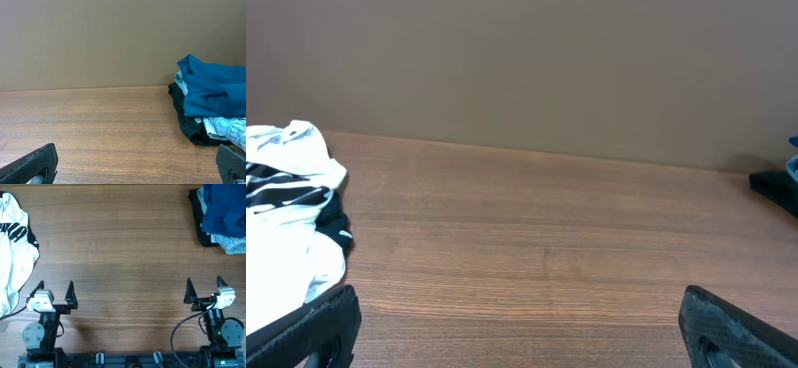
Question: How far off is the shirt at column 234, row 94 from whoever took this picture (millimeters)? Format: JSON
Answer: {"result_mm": 298}

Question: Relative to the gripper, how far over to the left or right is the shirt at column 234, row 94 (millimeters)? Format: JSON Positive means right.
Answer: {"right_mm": 168}

